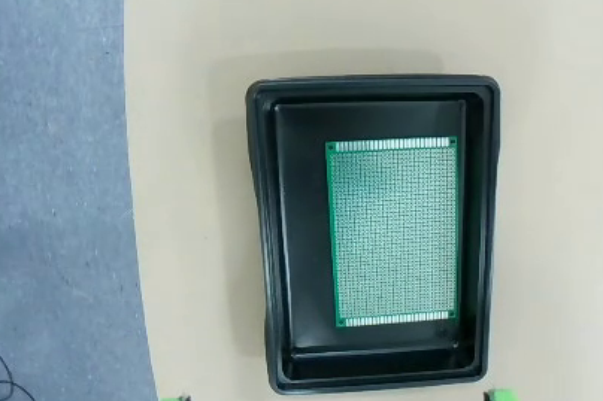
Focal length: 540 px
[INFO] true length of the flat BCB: 0.118 m
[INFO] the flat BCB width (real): 0.081 m
